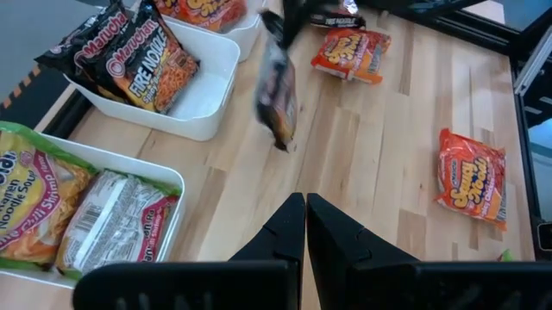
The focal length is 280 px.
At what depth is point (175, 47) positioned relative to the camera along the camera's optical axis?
1.336 feet

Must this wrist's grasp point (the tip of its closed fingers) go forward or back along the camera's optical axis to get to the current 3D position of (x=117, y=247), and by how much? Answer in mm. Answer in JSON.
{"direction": "forward", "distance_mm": 188}

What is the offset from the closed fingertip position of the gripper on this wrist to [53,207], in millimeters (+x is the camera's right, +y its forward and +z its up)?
(-227, 157, -29)

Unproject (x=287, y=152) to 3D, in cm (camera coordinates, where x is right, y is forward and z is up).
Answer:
(1.4, 43.8, 0.7)

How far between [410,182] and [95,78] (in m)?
0.478

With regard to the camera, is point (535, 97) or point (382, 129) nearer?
point (382, 129)

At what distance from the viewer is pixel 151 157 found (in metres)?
0.397

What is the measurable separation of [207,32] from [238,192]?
23.6cm

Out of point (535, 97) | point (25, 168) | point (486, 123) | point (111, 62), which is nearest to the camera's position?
point (25, 168)

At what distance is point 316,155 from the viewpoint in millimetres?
445

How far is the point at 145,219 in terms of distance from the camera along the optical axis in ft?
1.036

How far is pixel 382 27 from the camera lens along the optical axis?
0.605 meters

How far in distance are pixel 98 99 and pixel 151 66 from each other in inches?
3.12

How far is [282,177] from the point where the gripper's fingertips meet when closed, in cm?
31.0

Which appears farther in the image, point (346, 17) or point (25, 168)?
point (346, 17)

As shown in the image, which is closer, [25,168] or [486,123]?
[25,168]

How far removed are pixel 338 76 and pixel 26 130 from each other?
438mm

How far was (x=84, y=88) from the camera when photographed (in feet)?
1.124

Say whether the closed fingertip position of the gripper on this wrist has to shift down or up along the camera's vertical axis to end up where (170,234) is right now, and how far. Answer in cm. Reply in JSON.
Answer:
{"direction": "down", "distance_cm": 6.6}

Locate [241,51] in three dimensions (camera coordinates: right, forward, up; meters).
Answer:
(-0.062, 0.469, 0.179)

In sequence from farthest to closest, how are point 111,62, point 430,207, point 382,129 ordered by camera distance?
point 382,129, point 430,207, point 111,62

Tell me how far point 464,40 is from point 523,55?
0.127 metres

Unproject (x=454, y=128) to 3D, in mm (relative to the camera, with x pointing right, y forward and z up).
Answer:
(329, 520, 54)

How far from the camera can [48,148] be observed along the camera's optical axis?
0.312 m

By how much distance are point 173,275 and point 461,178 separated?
48.4 centimetres

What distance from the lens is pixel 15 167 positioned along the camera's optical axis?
0.858 feet

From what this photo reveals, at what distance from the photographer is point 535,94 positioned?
0.694 meters
